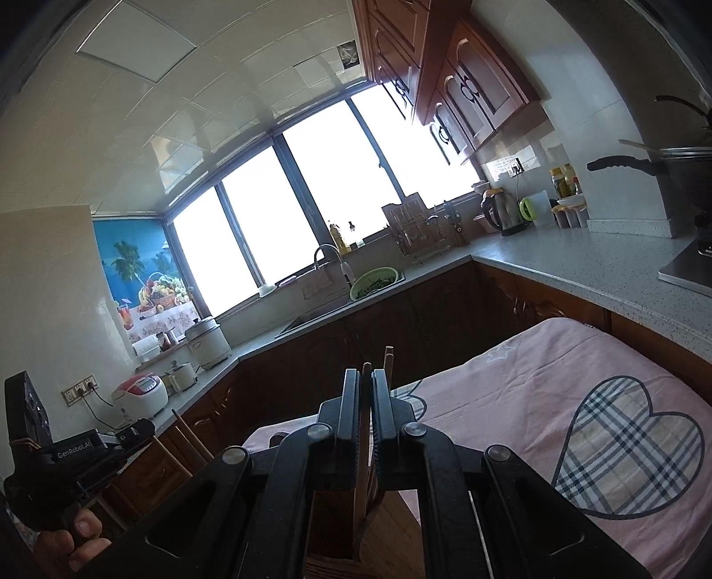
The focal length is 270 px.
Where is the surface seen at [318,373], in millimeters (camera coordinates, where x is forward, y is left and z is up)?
(1495, 238, -385)

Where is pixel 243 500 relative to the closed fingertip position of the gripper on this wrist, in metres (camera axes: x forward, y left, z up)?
(-0.078, 0.031, -0.013)

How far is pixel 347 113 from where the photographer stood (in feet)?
5.953

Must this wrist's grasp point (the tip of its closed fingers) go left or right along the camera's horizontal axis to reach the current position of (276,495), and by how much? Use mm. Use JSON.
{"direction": "left", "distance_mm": 20}

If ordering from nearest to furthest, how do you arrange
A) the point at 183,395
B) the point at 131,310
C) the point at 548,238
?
the point at 548,238, the point at 183,395, the point at 131,310

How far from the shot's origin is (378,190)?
1.953m

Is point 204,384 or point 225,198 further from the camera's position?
point 225,198

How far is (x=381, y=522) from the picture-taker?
0.447 feet

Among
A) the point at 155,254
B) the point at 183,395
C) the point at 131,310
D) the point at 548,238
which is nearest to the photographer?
the point at 548,238

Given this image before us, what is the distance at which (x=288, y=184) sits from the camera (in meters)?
2.003

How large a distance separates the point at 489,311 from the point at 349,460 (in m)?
1.400

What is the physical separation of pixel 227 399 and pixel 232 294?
3.961 ft

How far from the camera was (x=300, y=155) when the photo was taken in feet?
6.359

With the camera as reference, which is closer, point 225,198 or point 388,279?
point 388,279

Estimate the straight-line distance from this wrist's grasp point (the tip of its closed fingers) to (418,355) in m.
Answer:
1.335

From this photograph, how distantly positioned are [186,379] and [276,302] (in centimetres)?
94.9

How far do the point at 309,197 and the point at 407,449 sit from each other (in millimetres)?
2161

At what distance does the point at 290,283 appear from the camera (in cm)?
199.6

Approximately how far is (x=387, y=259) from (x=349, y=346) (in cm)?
70.2

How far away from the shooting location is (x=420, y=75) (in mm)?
938

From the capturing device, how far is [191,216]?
6.964 feet

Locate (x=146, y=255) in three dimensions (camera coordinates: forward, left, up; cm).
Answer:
(177.3, 181.9, 42.3)

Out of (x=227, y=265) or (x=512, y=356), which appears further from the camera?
(x=227, y=265)

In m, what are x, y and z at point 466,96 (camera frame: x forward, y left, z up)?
(0.871, -0.459, 0.907)

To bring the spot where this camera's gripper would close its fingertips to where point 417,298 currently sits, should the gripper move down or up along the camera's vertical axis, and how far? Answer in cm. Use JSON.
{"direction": "up", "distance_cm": 6.9}

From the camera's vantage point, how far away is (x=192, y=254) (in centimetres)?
220.8

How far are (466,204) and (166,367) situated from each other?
2.306 m
